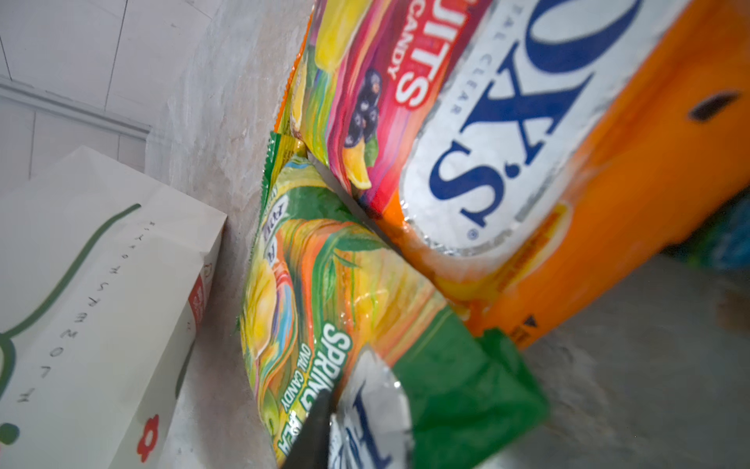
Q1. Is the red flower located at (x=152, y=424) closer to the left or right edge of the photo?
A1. left

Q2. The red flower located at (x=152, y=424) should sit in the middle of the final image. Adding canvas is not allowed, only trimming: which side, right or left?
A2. right

